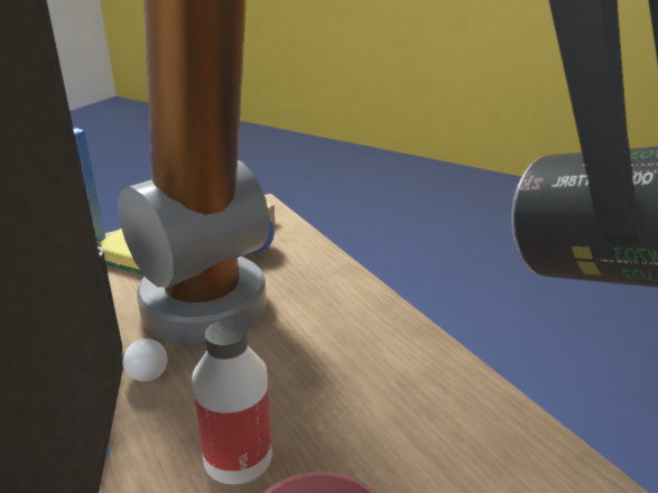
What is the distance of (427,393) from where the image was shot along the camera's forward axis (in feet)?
1.898

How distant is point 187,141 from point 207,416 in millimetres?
235

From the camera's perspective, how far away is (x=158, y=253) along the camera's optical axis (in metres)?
0.596

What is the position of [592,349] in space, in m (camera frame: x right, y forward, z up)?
(0.816, 1.906, -0.318)

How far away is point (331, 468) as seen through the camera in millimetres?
503

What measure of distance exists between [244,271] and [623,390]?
145.3 centimetres

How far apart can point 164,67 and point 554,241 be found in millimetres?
350

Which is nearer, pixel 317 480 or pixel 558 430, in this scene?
pixel 317 480

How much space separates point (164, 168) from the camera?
22.31 inches

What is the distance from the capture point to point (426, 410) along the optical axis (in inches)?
22.03

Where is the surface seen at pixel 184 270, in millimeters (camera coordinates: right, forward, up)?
(-138, 595, -23)

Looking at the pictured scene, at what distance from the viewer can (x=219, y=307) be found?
25.12 inches

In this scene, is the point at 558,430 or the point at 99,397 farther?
the point at 558,430

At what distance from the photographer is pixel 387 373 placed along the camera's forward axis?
603 mm

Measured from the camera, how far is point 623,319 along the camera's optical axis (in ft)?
6.689

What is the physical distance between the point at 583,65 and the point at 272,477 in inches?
15.24

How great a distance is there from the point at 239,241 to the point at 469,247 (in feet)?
6.371

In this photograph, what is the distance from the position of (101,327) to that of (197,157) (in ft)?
0.611

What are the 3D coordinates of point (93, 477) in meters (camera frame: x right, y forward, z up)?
(-0.145, 0.383, -0.142)

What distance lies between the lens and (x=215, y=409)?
451mm
